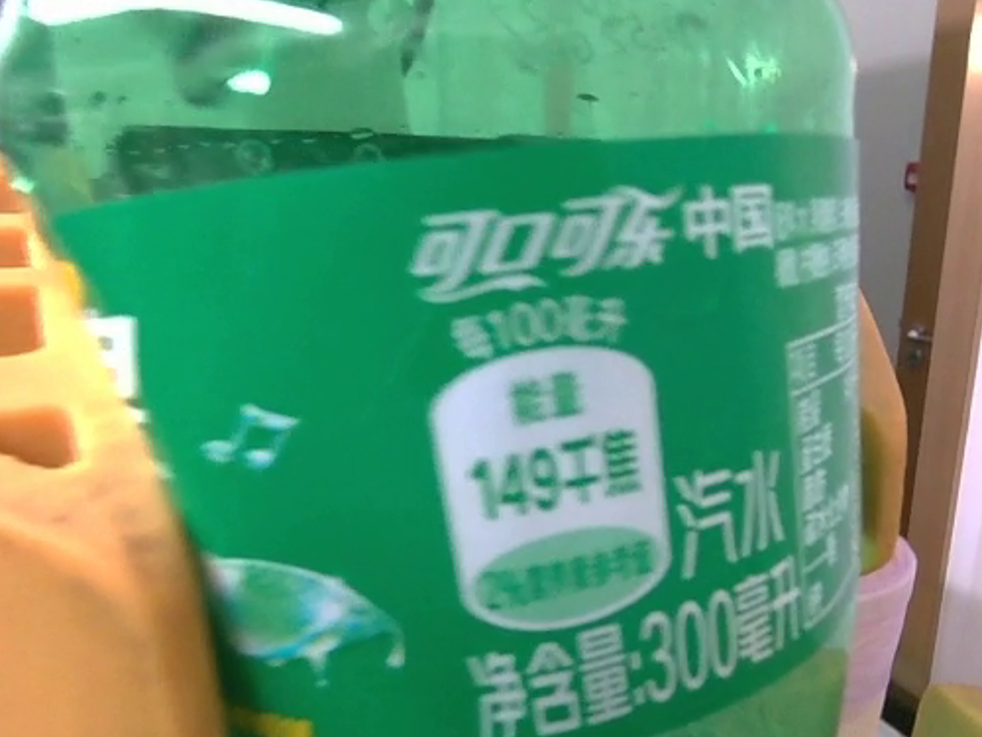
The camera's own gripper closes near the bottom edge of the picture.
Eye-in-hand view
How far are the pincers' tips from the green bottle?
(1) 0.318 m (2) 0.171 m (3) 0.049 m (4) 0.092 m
(3) 0.049 m
